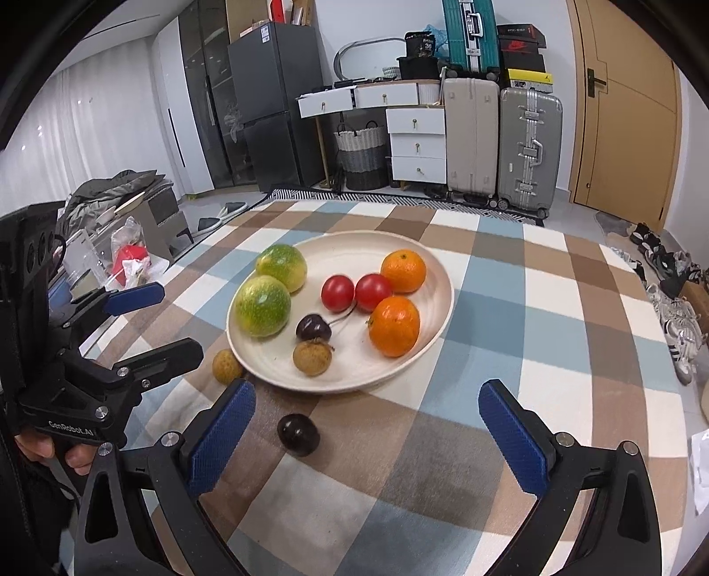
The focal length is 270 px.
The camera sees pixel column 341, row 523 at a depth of 5.1 in.
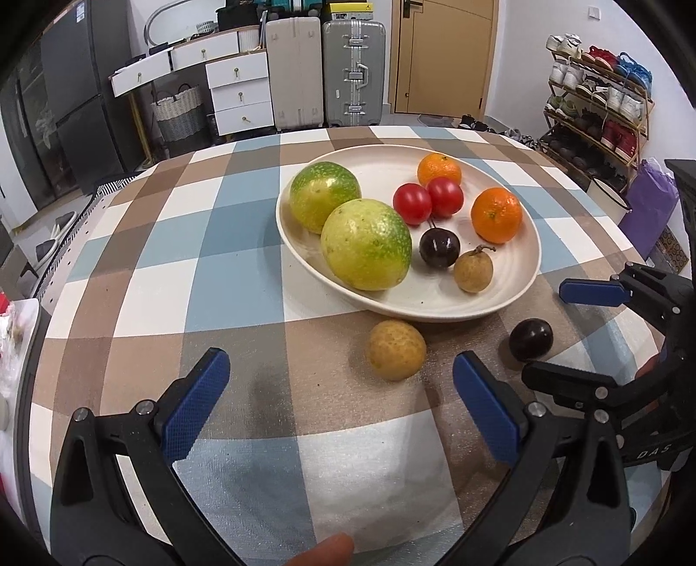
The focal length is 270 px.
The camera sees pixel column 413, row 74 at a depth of 76.8 in.
